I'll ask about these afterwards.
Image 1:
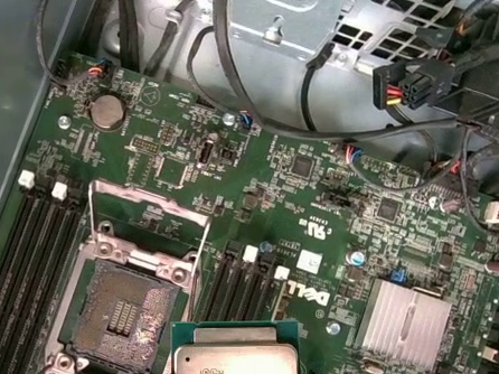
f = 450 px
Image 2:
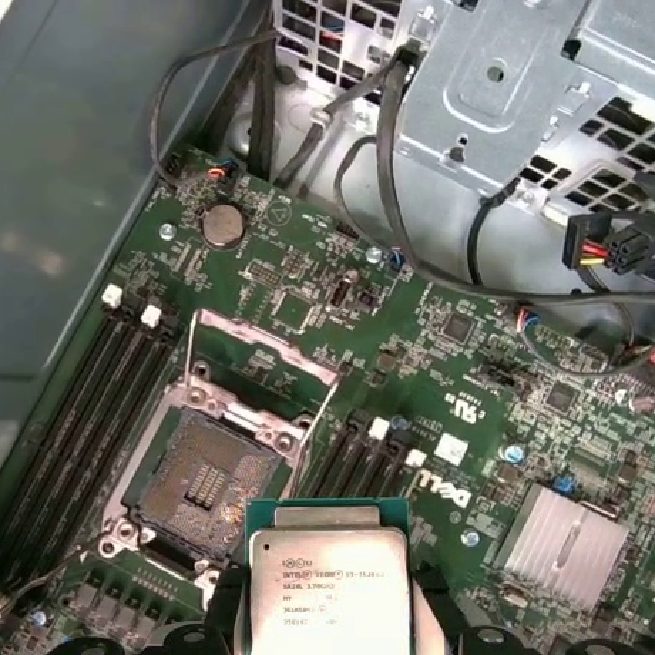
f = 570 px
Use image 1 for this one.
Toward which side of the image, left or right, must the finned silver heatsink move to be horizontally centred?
left
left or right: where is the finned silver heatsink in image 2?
right
